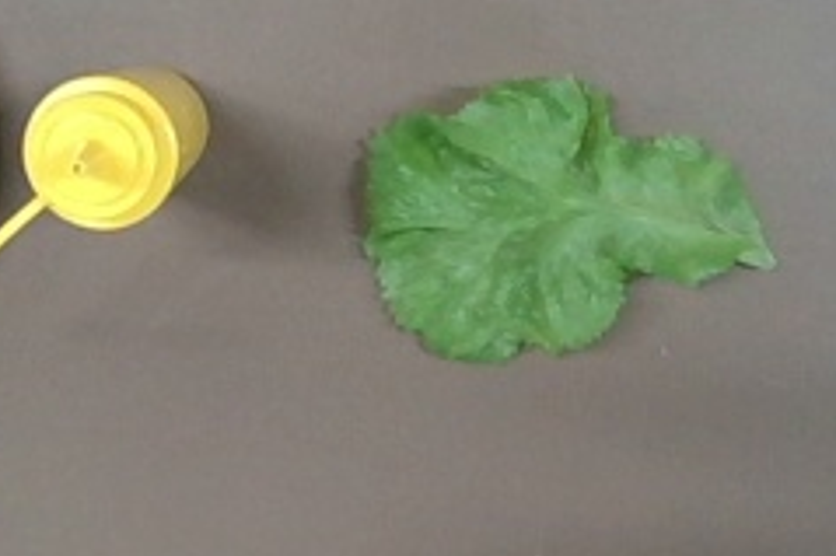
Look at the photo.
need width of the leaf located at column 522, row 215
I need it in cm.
14.3 centimetres, roughly.
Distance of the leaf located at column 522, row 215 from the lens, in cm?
I'd estimate 55.3 centimetres.
